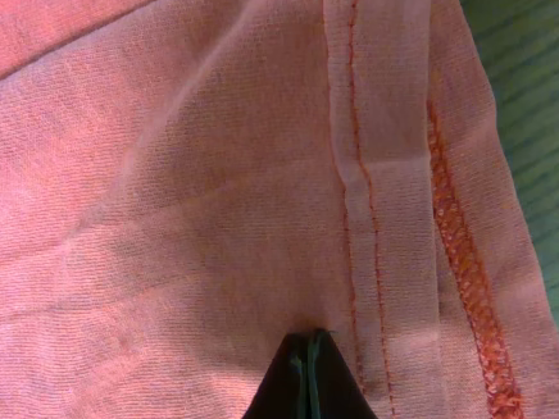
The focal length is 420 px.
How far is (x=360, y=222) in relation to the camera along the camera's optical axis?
0.291 feet

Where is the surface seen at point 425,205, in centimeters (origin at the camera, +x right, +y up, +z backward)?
(3.1, 0.1, -8.6)

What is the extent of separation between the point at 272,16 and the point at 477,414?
0.098 metres

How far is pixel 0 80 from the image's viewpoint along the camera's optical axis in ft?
0.323

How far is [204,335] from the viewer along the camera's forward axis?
99mm

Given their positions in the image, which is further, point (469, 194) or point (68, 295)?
point (68, 295)

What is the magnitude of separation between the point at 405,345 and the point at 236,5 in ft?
0.267

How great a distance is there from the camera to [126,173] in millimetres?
95

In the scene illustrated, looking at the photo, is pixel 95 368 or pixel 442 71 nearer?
pixel 442 71

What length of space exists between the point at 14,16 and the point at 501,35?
103 millimetres

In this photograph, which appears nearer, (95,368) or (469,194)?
(469,194)

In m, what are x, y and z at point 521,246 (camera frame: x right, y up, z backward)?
(0.051, -0.008, -0.084)

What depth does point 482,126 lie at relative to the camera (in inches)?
3.20

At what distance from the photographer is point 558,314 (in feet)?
0.284

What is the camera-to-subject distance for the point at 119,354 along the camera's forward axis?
10.5cm

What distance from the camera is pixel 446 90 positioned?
8.1 cm

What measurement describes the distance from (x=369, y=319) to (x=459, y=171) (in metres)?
0.038

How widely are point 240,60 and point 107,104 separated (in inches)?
1.26

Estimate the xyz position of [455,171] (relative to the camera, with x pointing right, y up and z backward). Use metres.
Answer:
(0.036, 0.008, -0.084)

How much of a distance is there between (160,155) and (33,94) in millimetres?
33

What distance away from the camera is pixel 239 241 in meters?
0.095
